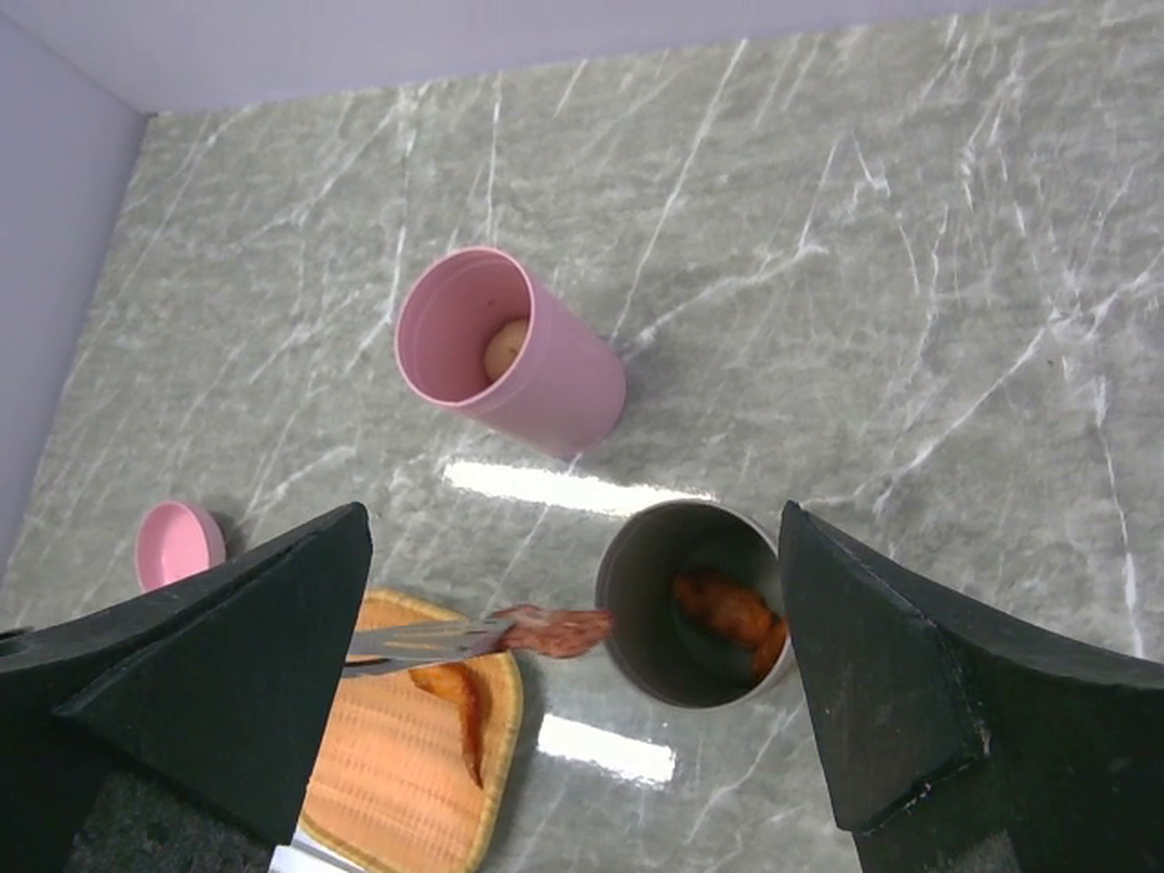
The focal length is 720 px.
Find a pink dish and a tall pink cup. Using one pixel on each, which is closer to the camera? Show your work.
Pink dish: at (179, 537), depth: about 70.4 cm
Tall pink cup: at (559, 399), depth: about 48.5 cm
Comparison: 48.5 < 70.4
Closer to the camera: tall pink cup
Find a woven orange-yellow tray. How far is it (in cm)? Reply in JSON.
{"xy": [393, 804], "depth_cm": 54.9}
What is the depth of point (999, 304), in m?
0.479
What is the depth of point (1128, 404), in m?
0.437
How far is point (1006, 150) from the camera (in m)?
0.501
